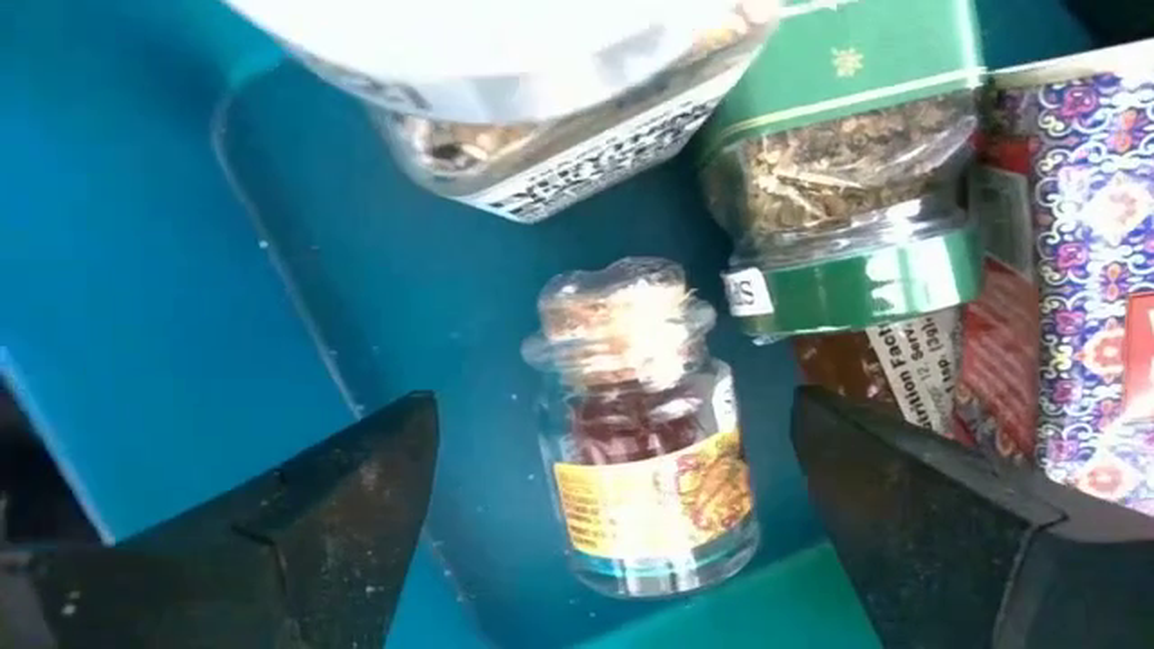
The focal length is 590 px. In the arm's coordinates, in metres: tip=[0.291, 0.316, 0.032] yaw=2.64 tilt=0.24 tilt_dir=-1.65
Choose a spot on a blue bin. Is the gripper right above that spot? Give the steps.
Blue bin: at (249, 289)
Spot straight below the gripper: (631, 422)
Gap right in the picture ≈ -0.087 m
Gap up in the picture ≈ 0.023 m
Picture right, in the arm's axes = (cos(yaw), sin(yaw)) = (cos(2.64), sin(2.64)) = (-0.877, 0.481)
Picture up, in the arm's axes = (-sin(yaw), cos(yaw)) = (-0.481, -0.877)
Move = gap right · picture right + gap up · picture up = -0.087 · (-0.877, 0.481) + 0.023 · (-0.481, -0.877) = (0.065, -0.062) m
Target = tip + move = (0.291, 0.316) + (0.065, -0.062) = (0.356, 0.254) m
Distance to move = √(0.065² + (-0.062)²) = 0.090 m
Lined up (within 0.02 m)? 0.090 ≥ 0.02, so no
